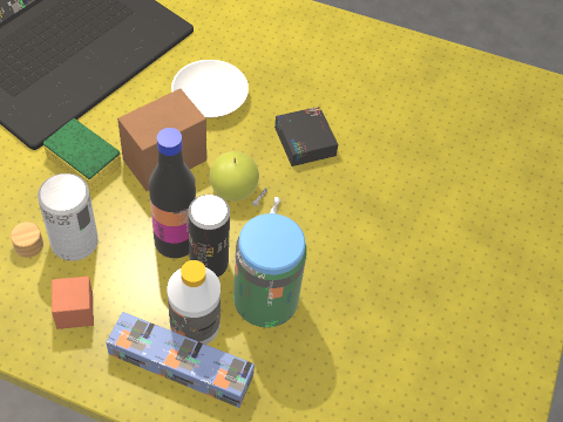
(1) Distance to the bowl at (212, 87) exceeds distance to the can at (209, 232) by how much?
Solution: Roughly 1.0 ft.
(2) In this picture, how far from the camera is the laptop at (26, 2)?
Solution: Roughly 4.7 ft.
(3) Is it more than 7 ft from the camera to the box at (150, 123)?
Solution: No.
(4) Could you estimate how far pixel (290, 294) is from the camera?
Solution: Roughly 3.6 ft.
(5) which one is more distant pixel (204, 87) or pixel (368, 367)
Solution: Pixel (204, 87).
(6) How far is pixel (235, 99) from where the picture was taken?
Solution: Roughly 4.5 ft.
(7) Which has the larger distance to the camera, pixel (224, 175) or pixel (25, 6)?
Solution: Pixel (25, 6).
(8) Give the 3D distance separating the box at (150, 123) and pixel (204, 87).
Solution: Roughly 0.6 ft.
